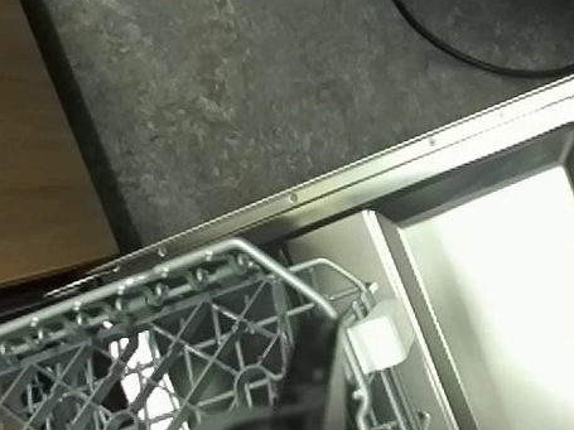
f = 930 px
Out of the spot at column 440, row 182 and the spot at column 308, row 34, which one is the farther away? spot at column 308, row 34
Out of the spot at column 115, row 370 and the open dishwasher door @ column 529, row 323, which one is the farther away? open dishwasher door @ column 529, row 323
For my depth test, please say which of the spot at column 536, row 409 and the spot at column 144, row 223 is the farther object. spot at column 144, row 223
Estimate the distance that separates the spot at column 144, row 223 and the spot at column 536, row 409. In centimeters, please. Leave out the unit. 59.2
Would the spot at column 67, row 185 be more than 280 cm from the camera in this shot? nope
Camera distance of the spot at column 400, row 109? In centimeters, please. Leave out the unit. 118.5
